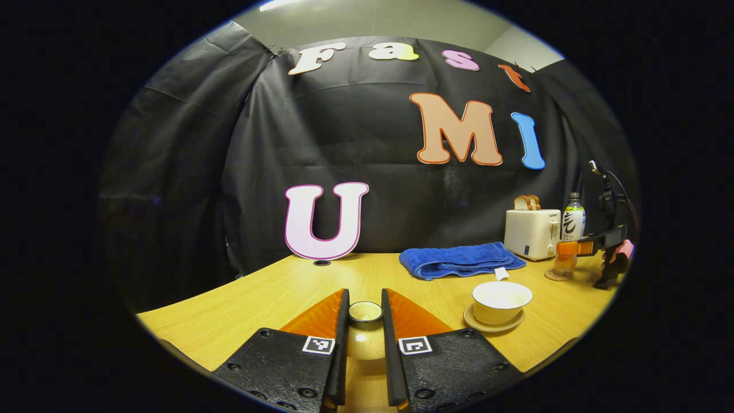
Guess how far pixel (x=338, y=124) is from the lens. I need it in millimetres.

604 mm

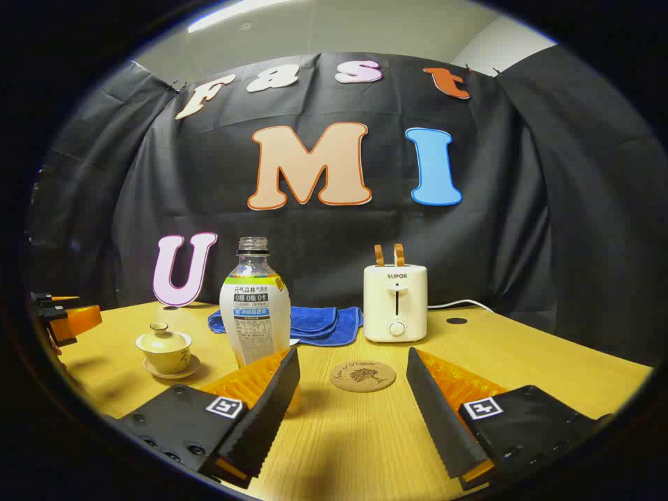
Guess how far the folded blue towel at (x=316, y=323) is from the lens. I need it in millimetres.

481 mm

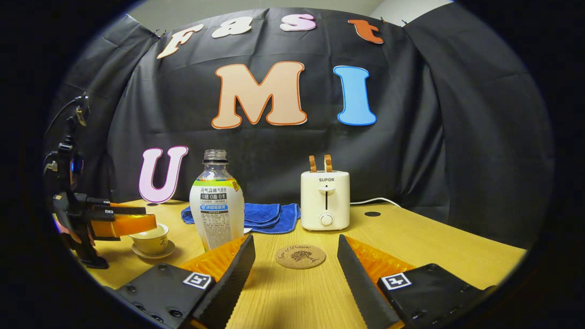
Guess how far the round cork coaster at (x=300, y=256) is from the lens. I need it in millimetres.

281 mm

